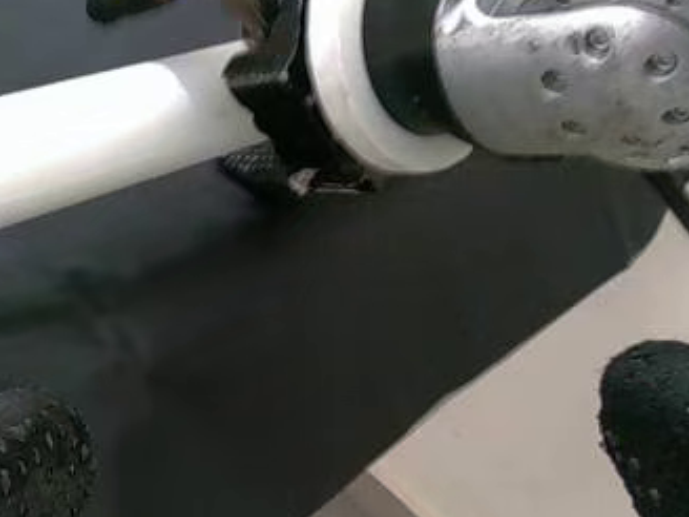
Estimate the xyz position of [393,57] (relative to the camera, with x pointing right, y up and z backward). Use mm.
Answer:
(11, 45, -200)

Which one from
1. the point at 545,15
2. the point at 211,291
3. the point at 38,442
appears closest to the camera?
the point at 38,442

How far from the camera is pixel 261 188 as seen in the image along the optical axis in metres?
0.277

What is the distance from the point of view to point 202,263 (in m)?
0.261

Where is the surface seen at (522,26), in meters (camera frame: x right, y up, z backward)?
(0.034, 0.045, -0.174)

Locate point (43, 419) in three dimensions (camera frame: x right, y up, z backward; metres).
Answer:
(-0.032, -0.017, -0.088)

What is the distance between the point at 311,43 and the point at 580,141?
0.065 m

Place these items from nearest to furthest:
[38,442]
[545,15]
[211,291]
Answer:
[38,442], [545,15], [211,291]

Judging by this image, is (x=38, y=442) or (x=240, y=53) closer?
(x=38, y=442)

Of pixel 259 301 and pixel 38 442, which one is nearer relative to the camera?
pixel 38 442

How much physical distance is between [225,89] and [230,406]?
0.297 feet

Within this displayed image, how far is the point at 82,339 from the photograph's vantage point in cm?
23.2

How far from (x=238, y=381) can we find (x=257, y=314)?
2.3 centimetres

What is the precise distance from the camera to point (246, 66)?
0.220 m

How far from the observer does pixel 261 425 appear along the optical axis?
10.05 inches

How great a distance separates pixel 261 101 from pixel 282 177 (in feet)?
0.163

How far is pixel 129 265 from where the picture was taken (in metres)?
0.249

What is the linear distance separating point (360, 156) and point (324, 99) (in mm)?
17

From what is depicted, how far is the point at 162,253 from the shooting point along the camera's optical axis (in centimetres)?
25.7

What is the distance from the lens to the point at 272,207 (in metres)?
0.283

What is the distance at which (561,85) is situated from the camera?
17.4 centimetres

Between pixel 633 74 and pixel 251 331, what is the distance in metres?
0.139
